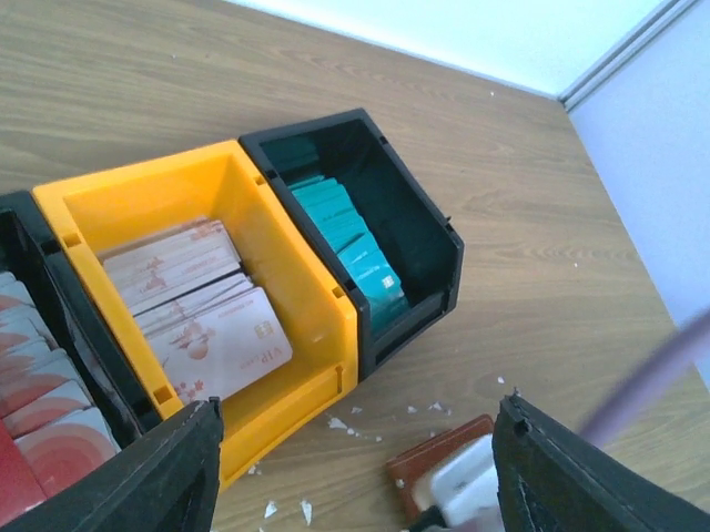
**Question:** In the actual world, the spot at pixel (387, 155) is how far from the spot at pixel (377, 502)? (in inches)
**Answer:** Roughly 10.1 in in a straight line.

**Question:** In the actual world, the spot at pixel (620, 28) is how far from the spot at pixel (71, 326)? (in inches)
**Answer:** Roughly 31.8 in in a straight line.

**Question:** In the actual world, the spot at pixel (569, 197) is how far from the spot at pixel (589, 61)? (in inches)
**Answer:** Roughly 10.9 in in a straight line.

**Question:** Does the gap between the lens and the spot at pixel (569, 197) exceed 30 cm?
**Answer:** yes

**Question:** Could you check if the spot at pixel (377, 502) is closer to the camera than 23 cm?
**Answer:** no

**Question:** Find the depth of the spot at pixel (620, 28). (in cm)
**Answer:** 65.6 cm, roughly.

